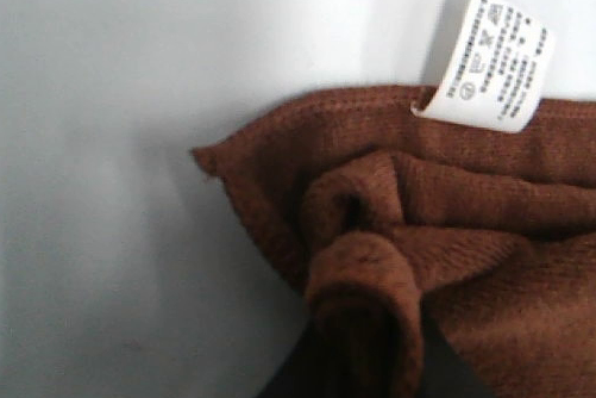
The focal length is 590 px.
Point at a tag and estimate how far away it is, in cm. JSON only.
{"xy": [484, 54], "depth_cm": 12.1}
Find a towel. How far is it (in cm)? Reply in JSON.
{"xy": [559, 286], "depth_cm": 13.6}
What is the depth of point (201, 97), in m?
0.114
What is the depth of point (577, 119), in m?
0.150
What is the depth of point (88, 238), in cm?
10.7
